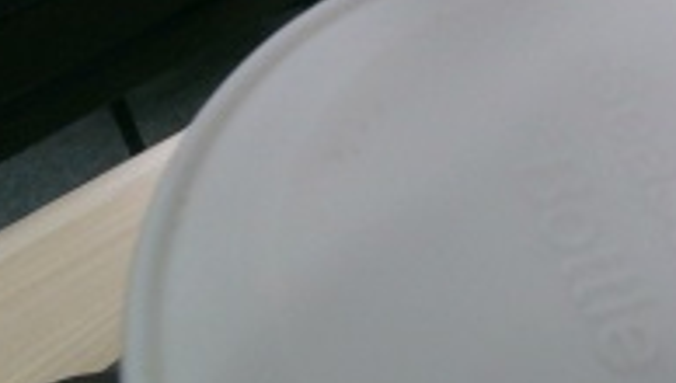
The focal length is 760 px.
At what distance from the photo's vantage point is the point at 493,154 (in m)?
0.081

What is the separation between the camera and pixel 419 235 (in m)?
0.076

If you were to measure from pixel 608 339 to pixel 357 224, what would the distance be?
0.027 metres

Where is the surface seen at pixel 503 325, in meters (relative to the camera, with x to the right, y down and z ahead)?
(0.015, 0.013, 0.069)

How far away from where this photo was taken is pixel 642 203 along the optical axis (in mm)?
75

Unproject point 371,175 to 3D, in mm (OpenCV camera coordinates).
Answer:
(4, -2, 81)

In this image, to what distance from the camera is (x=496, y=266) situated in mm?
73

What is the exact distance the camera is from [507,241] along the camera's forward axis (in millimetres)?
74

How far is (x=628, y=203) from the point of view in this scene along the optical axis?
0.248 ft

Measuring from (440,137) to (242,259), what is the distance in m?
0.025

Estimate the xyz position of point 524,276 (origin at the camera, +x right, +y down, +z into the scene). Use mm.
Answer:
(18, 8, 72)

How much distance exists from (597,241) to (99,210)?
421 millimetres

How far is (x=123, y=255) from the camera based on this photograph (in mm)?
440

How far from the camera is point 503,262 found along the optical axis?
7.3cm

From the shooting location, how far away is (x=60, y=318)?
1.369 ft
